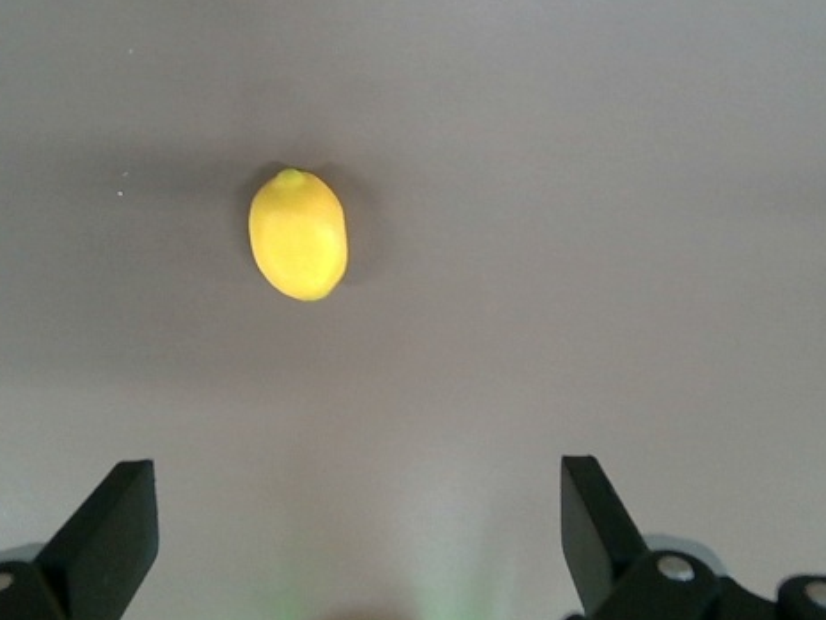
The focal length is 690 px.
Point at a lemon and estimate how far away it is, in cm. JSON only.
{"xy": [299, 237], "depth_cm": 42.9}
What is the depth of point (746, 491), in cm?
59.5
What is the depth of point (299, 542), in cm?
59.8
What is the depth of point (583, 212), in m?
0.486
